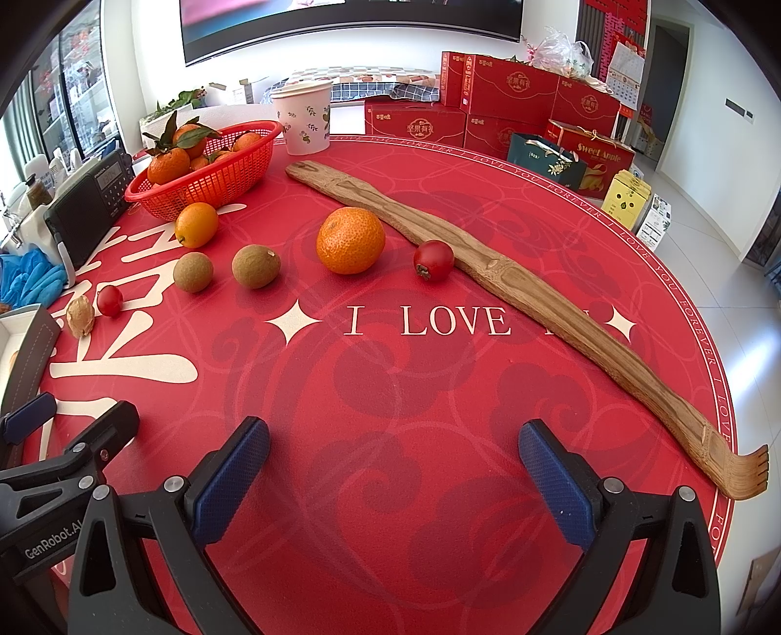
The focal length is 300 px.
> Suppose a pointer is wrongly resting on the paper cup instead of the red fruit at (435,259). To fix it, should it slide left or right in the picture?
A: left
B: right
B
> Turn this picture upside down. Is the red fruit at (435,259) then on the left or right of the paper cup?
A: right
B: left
B
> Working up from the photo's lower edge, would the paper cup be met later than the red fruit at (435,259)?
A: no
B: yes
B
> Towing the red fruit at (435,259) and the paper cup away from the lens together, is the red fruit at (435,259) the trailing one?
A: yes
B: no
A
